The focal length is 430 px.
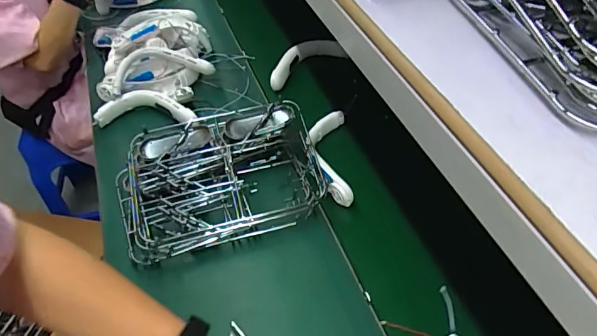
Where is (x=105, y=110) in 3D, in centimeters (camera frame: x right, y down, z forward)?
(-41.7, -12.4, 95.4)

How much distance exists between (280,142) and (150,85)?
0.355m

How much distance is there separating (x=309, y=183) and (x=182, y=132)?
25.8 centimetres

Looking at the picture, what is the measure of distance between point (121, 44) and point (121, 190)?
0.420m

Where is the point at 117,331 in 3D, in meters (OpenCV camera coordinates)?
(-0.154, 0.139, 0.374)

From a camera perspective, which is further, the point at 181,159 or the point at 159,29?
the point at 159,29

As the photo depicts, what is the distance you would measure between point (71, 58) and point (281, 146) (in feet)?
2.512

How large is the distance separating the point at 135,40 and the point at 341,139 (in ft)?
1.770

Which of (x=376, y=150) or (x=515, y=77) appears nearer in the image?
(x=515, y=77)

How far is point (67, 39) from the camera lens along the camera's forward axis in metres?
1.029

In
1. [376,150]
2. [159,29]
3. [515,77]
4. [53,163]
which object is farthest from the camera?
[53,163]

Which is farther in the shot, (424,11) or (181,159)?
(181,159)

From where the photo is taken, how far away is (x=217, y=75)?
107.7 centimetres

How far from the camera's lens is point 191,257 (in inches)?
29.72

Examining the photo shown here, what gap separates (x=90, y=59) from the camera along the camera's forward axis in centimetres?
117.4

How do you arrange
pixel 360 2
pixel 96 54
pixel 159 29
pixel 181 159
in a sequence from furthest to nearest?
pixel 96 54 > pixel 159 29 > pixel 181 159 > pixel 360 2

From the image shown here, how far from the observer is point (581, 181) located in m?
0.259

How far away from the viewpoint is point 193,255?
2.481 feet

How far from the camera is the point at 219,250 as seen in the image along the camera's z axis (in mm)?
772

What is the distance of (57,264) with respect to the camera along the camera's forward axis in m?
0.366

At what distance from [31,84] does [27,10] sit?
0.263 m

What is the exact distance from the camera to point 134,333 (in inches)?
14.80

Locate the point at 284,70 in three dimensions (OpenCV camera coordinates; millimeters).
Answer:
(-34, -231, 1027)
